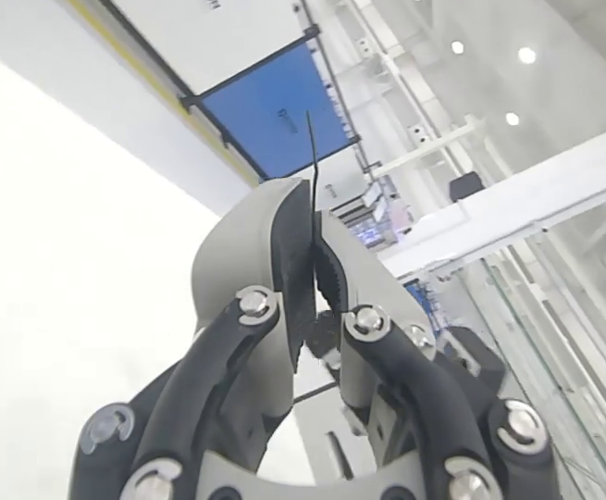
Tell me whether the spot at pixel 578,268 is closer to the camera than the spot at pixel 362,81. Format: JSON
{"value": true}

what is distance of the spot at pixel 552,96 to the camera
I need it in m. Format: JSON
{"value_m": 4.12}

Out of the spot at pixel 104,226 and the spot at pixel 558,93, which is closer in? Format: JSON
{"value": "spot at pixel 104,226"}

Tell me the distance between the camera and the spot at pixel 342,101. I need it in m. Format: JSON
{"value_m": 3.02}

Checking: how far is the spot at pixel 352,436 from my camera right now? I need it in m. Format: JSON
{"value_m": 1.17}

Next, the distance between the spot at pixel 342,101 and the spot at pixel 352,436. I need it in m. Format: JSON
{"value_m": 2.45}

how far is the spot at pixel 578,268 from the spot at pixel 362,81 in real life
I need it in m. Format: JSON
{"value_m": 3.55}

